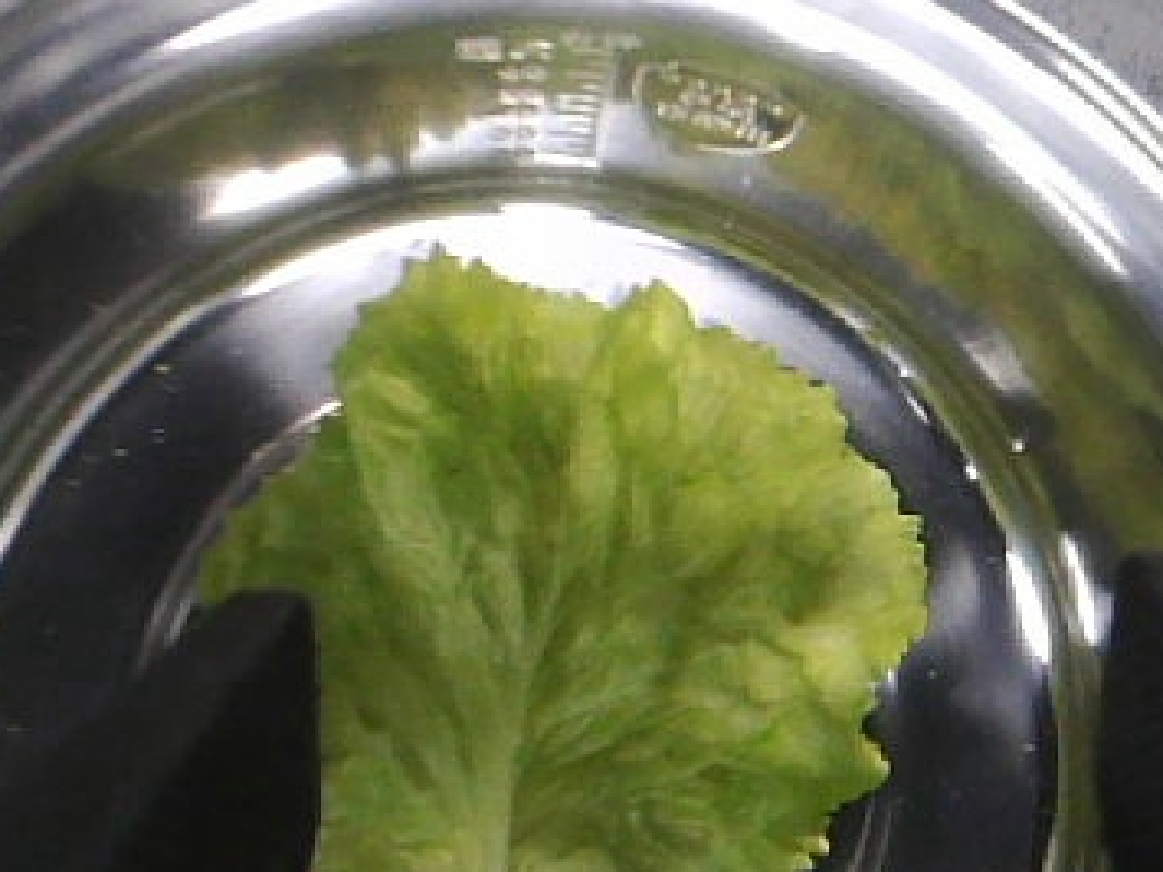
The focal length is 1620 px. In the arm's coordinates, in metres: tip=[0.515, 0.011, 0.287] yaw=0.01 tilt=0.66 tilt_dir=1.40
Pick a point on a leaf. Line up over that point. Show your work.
Leaf: pixel (597, 552)
Going straight down, the gripper lands at: (559, 703)
Offset right in the picture ≈ 0.006 m
Offset up in the picture ≈ 0.023 m
Picture right, in the arm's axes = (cos(yaw), sin(yaw)) = (cos(0.01), sin(0.01)) = (1.000, 0.010)
Picture up, in the arm's axes = (-sin(yaw), cos(yaw)) = (-0.010, 1.000)
Move = offset right · picture right + offset up · picture up = 0.006 · (1.000, 0.010) + 0.023 · (-0.010, 1.000) = (0.006, 0.023) m
Goal = tip + move = (0.515, 0.011) + (0.006, 0.023) = (0.521, 0.034) m
Distance to move = √(0.006² + 0.023²) = 0.024 m
Already lined up (within 0.02 m)? 0.024 ≥ 0.02, so no
